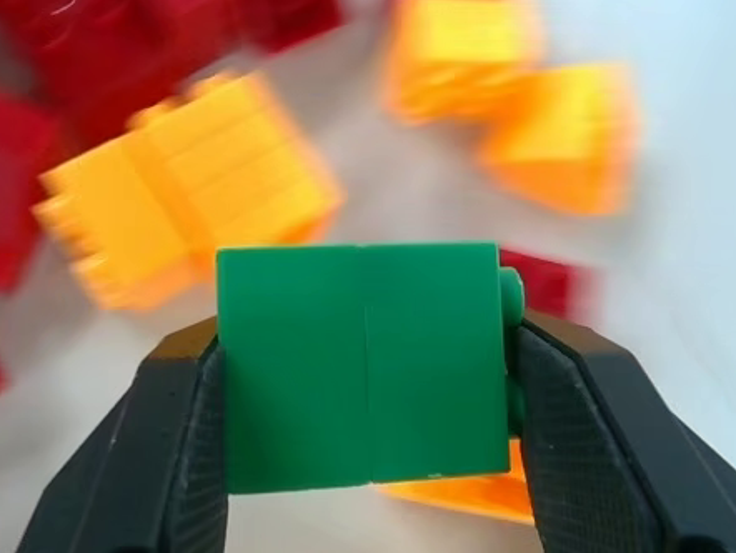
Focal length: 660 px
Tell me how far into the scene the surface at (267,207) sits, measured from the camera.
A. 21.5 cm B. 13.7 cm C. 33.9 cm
B
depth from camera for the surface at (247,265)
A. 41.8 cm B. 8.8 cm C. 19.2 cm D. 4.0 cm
B
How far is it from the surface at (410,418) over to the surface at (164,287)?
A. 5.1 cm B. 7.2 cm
B
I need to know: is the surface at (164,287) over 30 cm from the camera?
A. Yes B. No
B
